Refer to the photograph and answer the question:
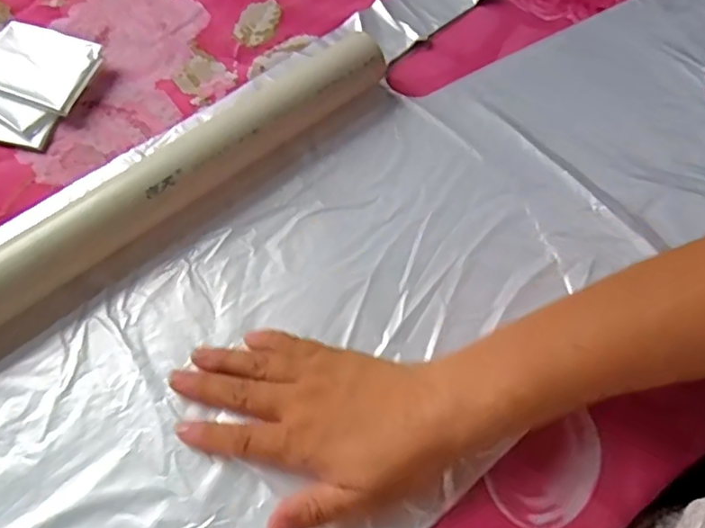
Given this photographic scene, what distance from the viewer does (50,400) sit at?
326 mm

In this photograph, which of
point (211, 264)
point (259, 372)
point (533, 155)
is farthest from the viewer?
point (533, 155)

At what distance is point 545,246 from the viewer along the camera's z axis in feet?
1.277

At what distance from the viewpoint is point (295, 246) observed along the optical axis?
37.6 centimetres

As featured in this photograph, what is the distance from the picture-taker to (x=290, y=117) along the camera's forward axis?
37.9 cm

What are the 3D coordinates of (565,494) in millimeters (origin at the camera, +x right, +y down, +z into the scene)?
(118, 128, 332)

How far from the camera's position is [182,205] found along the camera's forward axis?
0.354 meters

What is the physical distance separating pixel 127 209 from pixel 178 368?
10.0cm

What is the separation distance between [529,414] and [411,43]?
0.969 feet

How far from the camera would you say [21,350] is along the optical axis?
0.336 metres

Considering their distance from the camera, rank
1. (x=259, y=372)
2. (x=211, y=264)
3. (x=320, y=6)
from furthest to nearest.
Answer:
(x=320, y=6)
(x=211, y=264)
(x=259, y=372)

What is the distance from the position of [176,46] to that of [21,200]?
0.163m

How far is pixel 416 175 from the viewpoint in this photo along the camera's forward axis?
0.401 metres

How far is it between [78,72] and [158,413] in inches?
9.87

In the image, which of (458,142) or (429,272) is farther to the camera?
(458,142)

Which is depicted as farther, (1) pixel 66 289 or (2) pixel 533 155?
(2) pixel 533 155

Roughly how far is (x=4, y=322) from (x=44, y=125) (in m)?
0.148

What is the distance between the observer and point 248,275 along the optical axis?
36.6 centimetres

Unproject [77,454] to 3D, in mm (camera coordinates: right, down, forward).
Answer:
(-152, 105, 317)

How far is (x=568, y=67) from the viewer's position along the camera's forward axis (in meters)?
0.447

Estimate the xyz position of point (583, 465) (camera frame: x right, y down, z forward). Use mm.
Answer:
(131, 114, 338)

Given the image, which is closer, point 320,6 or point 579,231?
point 579,231

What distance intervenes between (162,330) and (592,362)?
239mm
